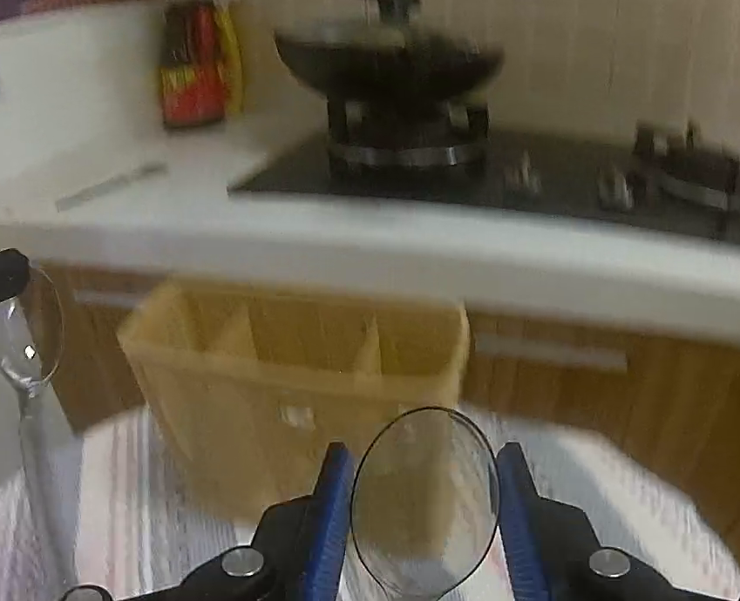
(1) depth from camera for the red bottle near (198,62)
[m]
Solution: 0.833 metres
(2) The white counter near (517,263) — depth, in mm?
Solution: 424 millimetres
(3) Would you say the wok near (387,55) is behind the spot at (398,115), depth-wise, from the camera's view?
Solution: No
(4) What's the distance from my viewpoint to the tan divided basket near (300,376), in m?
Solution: 0.245 metres
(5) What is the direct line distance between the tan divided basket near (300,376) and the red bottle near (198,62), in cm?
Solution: 78.7 centimetres
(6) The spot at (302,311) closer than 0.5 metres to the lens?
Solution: Yes
